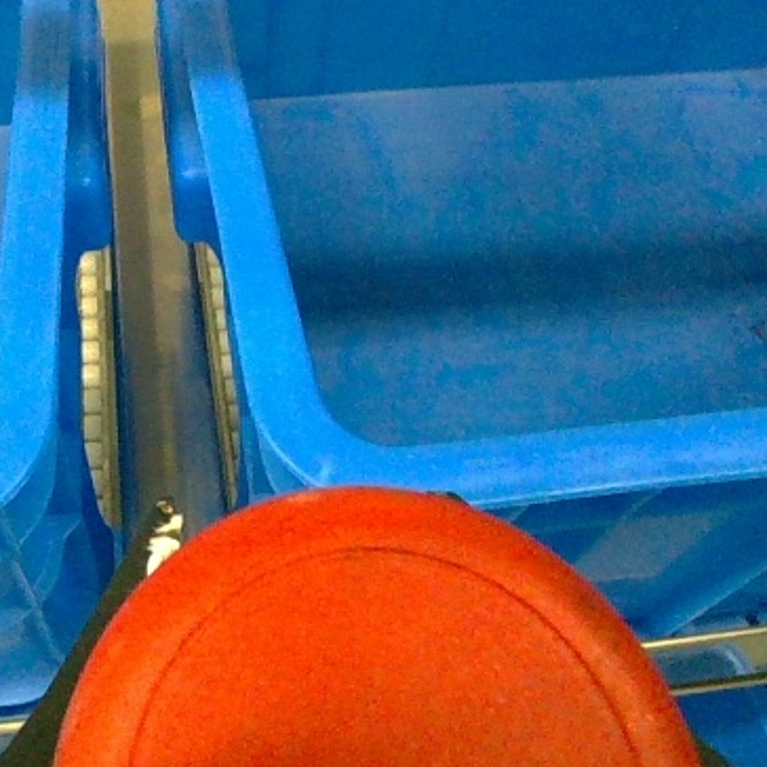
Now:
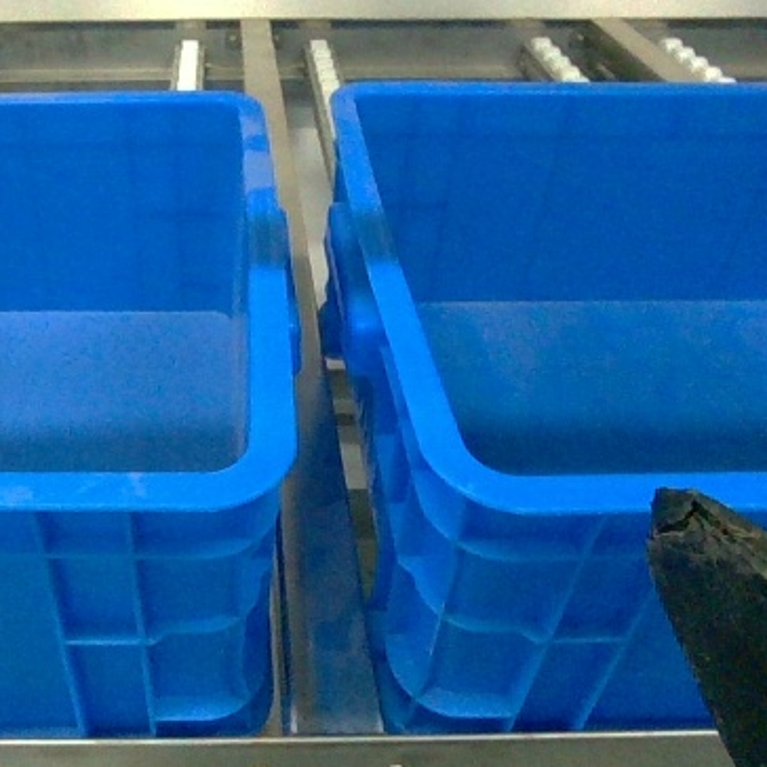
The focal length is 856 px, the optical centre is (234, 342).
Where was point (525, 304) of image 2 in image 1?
[437, 91]
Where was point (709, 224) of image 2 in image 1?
out of view
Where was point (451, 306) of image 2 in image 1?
[347, 99]
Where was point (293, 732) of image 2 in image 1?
hidden
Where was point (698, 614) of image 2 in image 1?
on the gripper
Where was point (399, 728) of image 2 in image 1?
hidden
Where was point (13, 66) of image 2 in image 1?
out of view
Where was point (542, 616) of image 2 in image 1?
hidden
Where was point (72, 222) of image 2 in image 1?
out of view
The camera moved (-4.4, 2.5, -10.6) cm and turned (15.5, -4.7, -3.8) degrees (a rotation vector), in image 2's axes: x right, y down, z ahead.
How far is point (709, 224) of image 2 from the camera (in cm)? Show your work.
Same point in image 1: out of view, so can't triangulate
Depth ~ 54.9 cm
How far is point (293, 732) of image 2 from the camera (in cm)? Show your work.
Same point in image 1: hidden, so can't triangulate
Depth ~ 33.6 cm
